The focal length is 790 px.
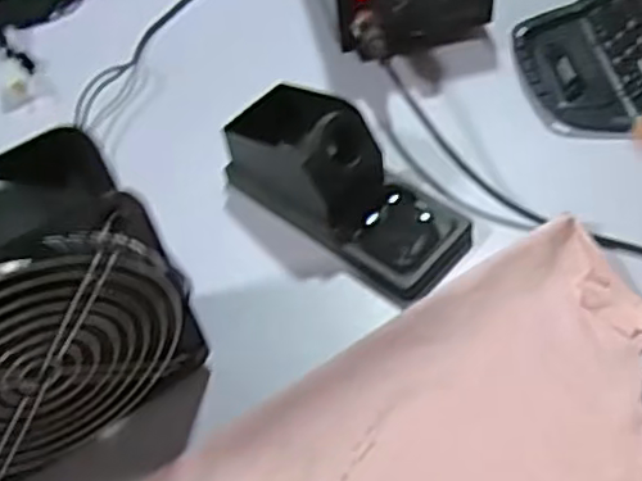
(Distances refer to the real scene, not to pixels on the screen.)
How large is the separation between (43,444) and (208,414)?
0.083m

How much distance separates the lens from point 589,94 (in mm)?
546

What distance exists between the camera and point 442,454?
0.396 m

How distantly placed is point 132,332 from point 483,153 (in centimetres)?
26.8

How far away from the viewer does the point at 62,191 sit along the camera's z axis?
13.99 inches

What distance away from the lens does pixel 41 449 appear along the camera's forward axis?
397mm

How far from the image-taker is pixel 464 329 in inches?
17.23

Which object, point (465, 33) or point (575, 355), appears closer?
point (575, 355)

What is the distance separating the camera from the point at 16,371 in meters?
0.355

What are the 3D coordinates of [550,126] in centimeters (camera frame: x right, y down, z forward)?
(15.7, -7.7, 53.6)

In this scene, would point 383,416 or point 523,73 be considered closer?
point 383,416

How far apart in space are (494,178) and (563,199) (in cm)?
4.6

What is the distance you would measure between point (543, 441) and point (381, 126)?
25.0 centimetres

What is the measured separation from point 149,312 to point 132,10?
1.189ft

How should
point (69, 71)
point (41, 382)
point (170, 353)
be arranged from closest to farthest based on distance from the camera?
point (41, 382), point (170, 353), point (69, 71)

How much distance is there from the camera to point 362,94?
1.867 ft

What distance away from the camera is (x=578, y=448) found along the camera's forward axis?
15.40 inches

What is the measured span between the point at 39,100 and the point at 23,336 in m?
0.295

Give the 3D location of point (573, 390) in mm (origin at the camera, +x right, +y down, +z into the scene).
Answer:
(137, 81, 411)

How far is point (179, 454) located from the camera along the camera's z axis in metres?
0.411

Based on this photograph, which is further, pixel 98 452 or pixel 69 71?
pixel 69 71

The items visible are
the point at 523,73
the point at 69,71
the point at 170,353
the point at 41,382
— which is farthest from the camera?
the point at 69,71

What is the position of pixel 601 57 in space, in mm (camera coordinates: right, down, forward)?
(201, -130, 562)
